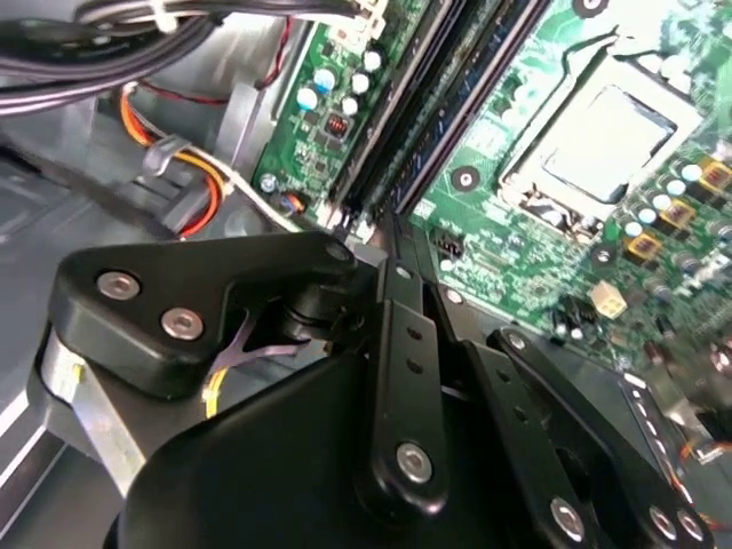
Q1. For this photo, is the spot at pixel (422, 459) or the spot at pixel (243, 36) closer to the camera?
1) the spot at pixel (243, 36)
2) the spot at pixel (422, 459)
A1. 2) the spot at pixel (422, 459)

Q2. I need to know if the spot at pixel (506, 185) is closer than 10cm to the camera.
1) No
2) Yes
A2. 1) No

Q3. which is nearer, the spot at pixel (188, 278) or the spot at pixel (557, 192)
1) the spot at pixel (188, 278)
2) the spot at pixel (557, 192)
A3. 1) the spot at pixel (188, 278)

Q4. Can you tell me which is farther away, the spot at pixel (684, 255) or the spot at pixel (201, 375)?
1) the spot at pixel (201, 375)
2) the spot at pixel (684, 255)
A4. 2) the spot at pixel (684, 255)

